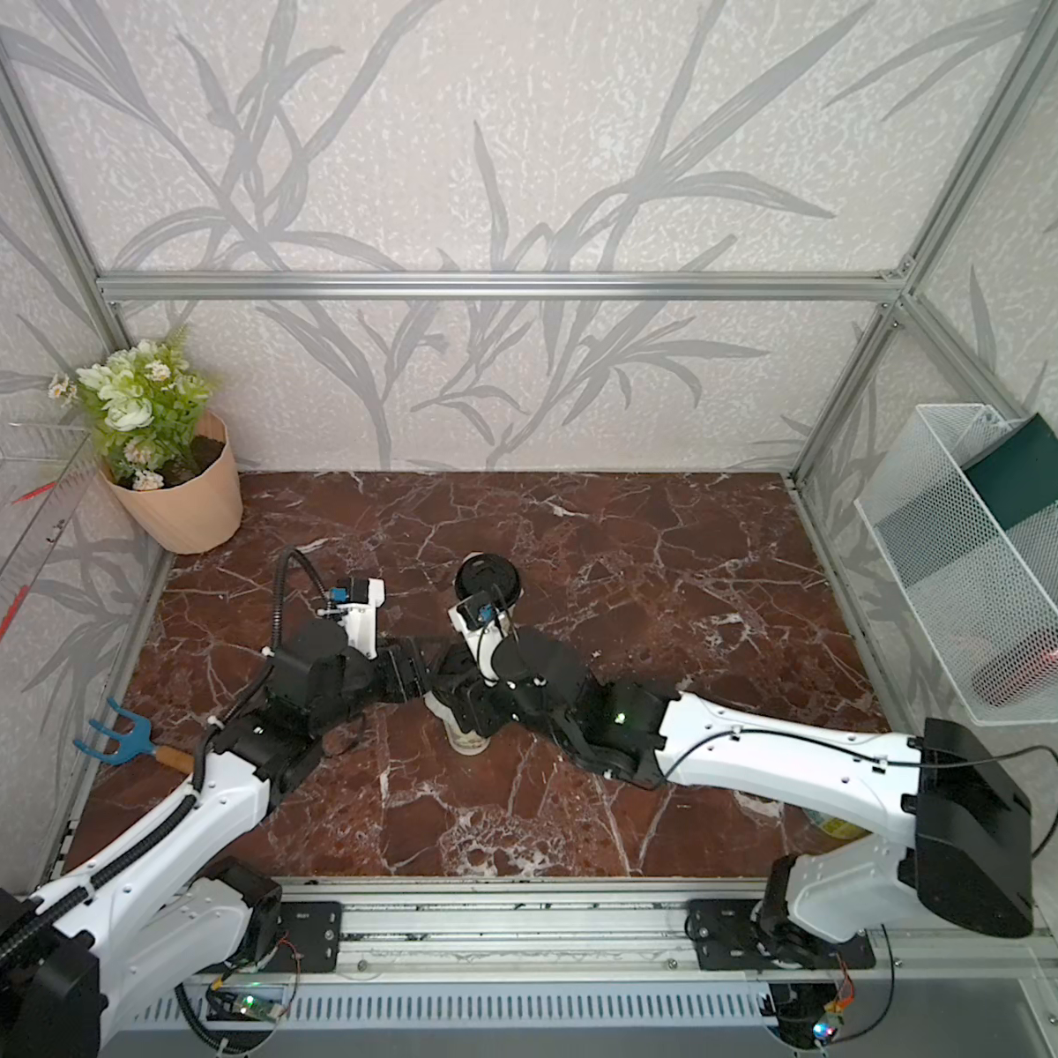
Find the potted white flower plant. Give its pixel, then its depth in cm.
(171, 458), 105.7 cm
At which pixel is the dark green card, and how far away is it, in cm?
(1026, 471), 73.9 cm
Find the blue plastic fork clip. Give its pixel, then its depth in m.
(136, 743), 0.902 m
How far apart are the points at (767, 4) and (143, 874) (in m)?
1.04
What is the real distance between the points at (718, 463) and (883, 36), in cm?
68.0
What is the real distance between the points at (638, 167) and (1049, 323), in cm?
52.1
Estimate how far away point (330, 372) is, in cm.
110.4
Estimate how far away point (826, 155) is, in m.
0.85
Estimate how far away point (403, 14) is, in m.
0.73
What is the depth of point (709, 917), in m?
0.76
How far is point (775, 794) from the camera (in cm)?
49.4
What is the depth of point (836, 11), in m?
0.73
